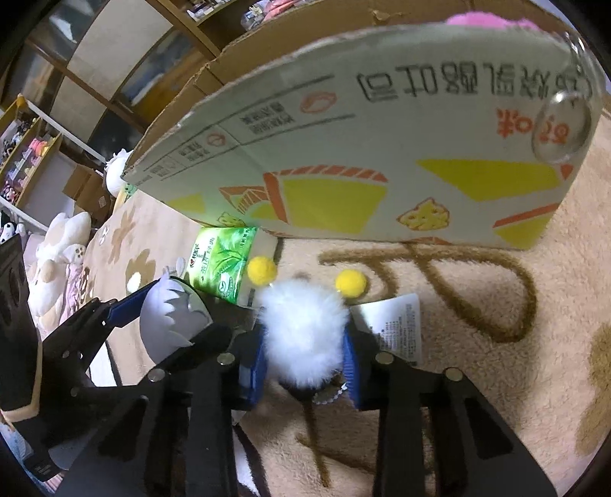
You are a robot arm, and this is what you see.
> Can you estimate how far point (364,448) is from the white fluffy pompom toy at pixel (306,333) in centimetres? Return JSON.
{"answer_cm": 8.0}
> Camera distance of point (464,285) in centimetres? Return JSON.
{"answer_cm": 9.8}
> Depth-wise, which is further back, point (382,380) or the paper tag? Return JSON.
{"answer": "paper tag"}
